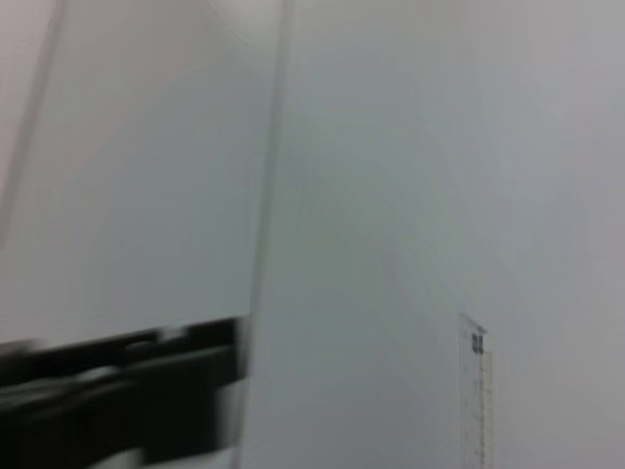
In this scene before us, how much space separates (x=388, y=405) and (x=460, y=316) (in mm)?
96

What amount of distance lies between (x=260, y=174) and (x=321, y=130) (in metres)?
0.080

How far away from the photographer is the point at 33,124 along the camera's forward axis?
0.784 m

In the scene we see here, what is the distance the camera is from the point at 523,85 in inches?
21.00

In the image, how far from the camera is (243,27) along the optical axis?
69.6 centimetres

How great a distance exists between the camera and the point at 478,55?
561 millimetres

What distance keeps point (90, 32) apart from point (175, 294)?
0.414 m

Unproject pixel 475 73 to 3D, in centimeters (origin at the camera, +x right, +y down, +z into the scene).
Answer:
(14.6, -15.1, 55.6)

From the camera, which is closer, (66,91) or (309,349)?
(309,349)

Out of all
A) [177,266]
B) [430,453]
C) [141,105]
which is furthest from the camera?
[141,105]

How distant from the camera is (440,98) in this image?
0.564 meters

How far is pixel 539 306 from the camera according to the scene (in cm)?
47.2

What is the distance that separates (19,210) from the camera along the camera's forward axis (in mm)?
758

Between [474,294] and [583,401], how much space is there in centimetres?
11.2

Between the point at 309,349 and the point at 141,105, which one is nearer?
the point at 309,349

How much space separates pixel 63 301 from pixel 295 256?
11.63 inches

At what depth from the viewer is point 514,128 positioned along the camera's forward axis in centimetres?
52.5

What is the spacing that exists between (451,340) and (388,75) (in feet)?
0.890

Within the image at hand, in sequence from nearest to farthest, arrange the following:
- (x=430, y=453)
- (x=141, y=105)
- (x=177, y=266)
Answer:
(x=430, y=453), (x=177, y=266), (x=141, y=105)

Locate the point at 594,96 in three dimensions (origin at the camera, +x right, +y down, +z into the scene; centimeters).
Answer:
(23.2, -11.8, 50.5)

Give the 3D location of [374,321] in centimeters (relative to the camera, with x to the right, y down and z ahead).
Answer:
(4.9, 7.6, 52.3)

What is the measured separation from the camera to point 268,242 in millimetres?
595

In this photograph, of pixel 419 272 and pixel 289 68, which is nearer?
pixel 419 272
